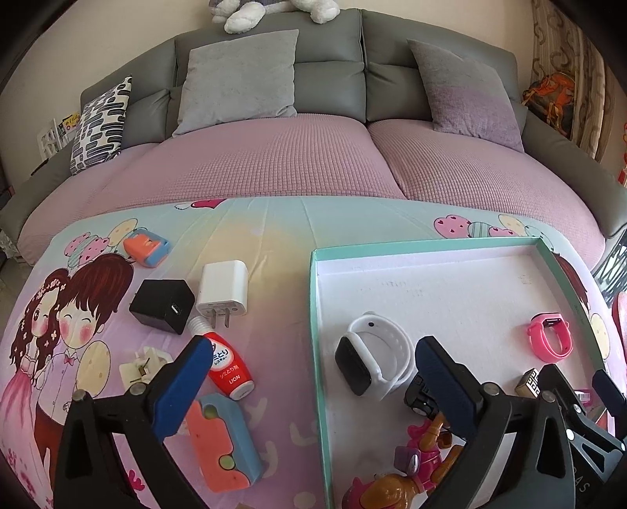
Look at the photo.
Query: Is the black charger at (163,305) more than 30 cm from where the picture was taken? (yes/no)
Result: no
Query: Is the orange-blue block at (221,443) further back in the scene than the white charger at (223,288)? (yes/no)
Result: no
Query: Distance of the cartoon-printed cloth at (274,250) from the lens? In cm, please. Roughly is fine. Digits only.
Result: 24
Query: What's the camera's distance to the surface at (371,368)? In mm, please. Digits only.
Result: 127
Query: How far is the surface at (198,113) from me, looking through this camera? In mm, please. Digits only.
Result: 565
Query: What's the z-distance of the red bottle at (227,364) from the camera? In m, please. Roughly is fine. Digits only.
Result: 0.15
